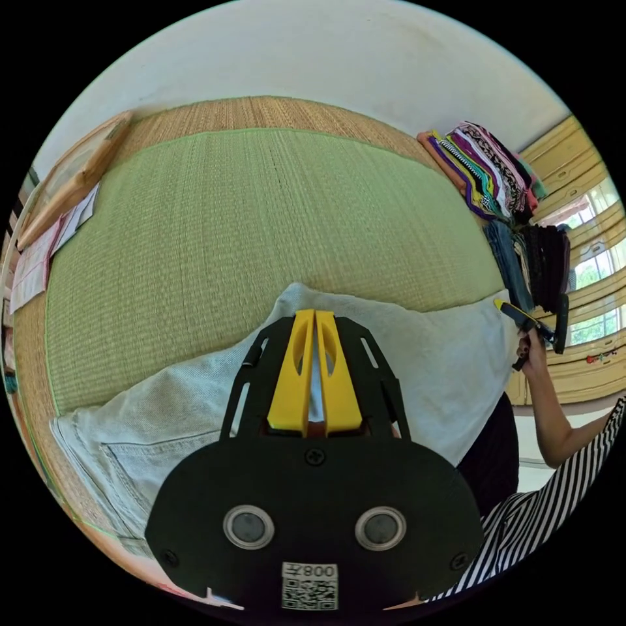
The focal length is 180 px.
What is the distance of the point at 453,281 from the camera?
323 millimetres

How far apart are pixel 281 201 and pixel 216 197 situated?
0.10m

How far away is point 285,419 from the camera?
0.205ft

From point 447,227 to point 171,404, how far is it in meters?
0.62

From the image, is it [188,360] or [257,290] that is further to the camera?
[257,290]

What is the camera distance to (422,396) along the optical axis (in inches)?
8.75

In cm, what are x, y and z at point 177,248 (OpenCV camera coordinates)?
(-17.4, -8.8, 17.8)

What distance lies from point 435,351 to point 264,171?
1.296ft

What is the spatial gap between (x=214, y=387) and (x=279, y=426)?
127mm

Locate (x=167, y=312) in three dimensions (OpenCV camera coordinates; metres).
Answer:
(-0.167, -0.009, 0.165)

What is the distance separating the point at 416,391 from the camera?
21.8 cm

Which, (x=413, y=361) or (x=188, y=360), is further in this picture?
(x=413, y=361)

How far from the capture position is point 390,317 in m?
0.23

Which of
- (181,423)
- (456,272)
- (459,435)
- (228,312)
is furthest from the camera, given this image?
(456,272)

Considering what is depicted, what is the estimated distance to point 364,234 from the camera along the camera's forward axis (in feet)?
0.87

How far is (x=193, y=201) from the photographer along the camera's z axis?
0.19m

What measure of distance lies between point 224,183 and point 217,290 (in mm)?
176

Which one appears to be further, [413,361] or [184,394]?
[413,361]

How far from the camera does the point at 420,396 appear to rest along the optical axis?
0.723 ft

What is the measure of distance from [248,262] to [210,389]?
14.7cm

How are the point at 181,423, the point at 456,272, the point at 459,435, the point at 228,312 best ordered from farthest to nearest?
the point at 456,272 → the point at 459,435 → the point at 228,312 → the point at 181,423

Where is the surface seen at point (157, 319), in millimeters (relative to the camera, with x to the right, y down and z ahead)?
(-179, 0, 159)

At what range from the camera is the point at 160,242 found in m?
0.17
